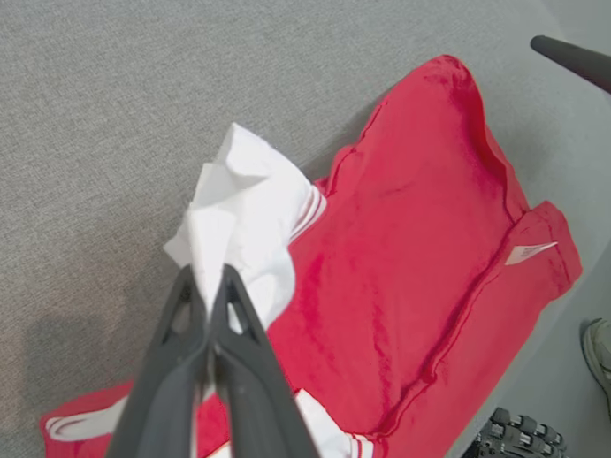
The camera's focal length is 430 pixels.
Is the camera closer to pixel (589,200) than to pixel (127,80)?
No
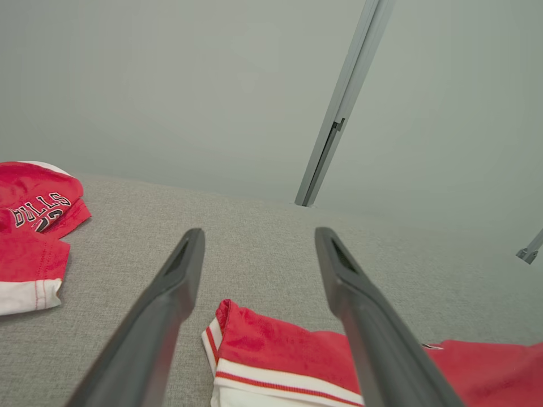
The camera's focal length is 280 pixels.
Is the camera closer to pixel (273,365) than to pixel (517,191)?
Yes
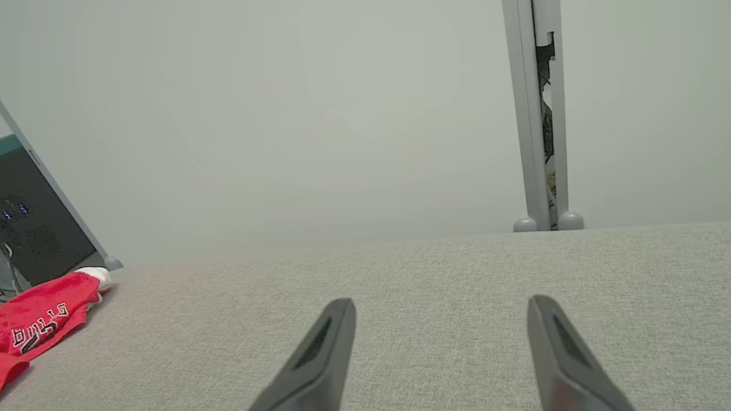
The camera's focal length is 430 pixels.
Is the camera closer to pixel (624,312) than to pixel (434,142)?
Yes
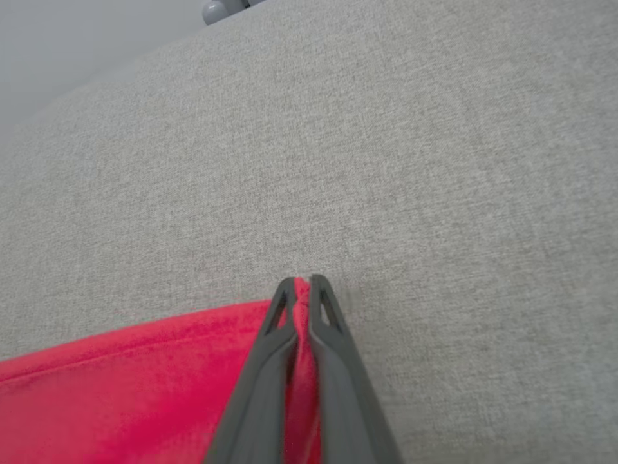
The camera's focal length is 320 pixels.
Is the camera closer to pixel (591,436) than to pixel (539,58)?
Yes
